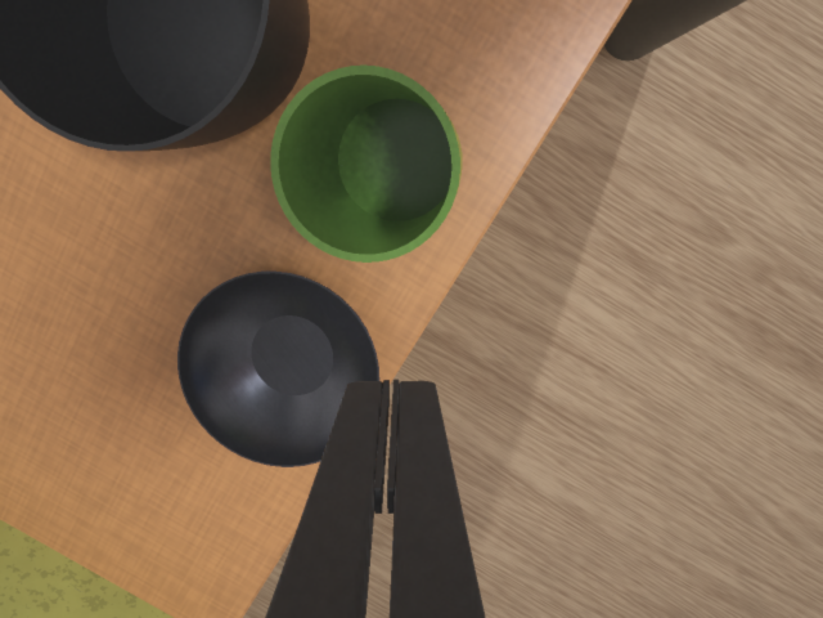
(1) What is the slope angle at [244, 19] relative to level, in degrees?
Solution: 0
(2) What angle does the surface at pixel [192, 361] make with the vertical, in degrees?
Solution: 35
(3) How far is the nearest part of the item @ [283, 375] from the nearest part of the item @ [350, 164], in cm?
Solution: 4
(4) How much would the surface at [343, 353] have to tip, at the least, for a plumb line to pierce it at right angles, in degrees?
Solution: 31
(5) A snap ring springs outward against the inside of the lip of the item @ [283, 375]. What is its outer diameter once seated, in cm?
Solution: 12
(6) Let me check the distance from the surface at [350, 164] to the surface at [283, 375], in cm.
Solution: 14
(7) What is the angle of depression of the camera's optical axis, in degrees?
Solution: 74
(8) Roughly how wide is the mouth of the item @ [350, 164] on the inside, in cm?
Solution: 7
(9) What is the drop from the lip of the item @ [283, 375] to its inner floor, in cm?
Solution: 3
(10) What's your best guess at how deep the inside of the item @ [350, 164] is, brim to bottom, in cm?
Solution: 11
